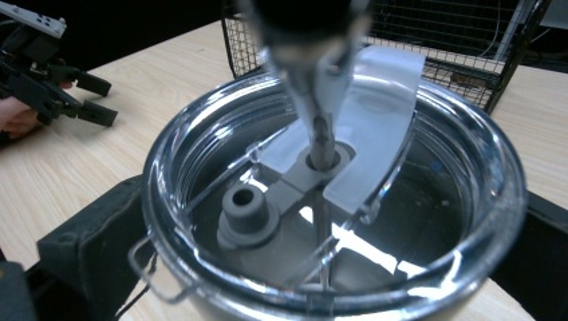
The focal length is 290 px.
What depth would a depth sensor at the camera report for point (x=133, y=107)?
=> about 16.5 in
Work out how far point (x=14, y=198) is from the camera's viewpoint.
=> about 11.6 in
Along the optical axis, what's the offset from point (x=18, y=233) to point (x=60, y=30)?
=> about 2.6 in
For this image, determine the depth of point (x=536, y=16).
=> about 9.6 in
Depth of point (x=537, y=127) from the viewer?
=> about 12.7 in
